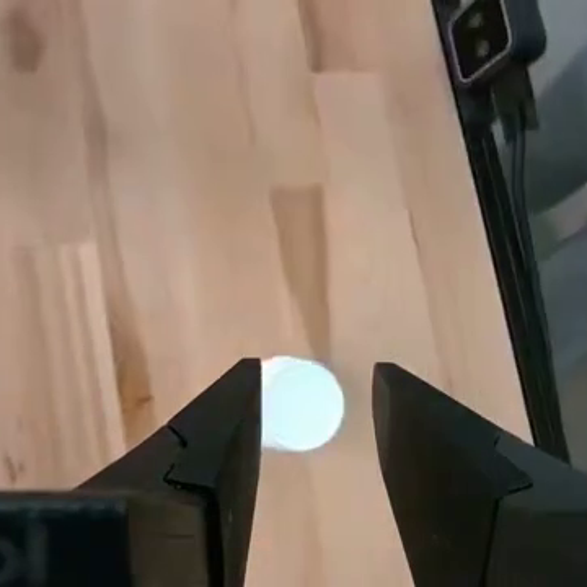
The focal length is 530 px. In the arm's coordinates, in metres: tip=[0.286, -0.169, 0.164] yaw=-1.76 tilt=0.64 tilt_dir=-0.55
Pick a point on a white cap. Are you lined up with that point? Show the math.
White cap: at (297, 405)
Going straight down, the gripper lands at: (211, 414)
Gap right in the image ≈ 0.027 m
Gap up in the image ≈ 0.002 m
Image right, in the arm's axes = (cos(yaw), sin(yaw)) = (cos(-1.76), sin(-1.76)) = (-0.188, -0.982)
Image up, in the arm's axes = (-sin(yaw), cos(yaw)) = (0.982, -0.188)
Move = gap right × image right + gap up × image up = 0.027 × (-0.188, -0.982) + 0.002 × (0.982, -0.188) = (-0.003, -0.027) m
Goal = tip + move = (0.286, -0.169) + (-0.003, -0.027) = (0.283, -0.196) m
Length of the move = √((-0.003)² + (-0.027)²) = 0.027 m
Lined up (within 0.02 m)? 0.027 ≥ 0.02, so no
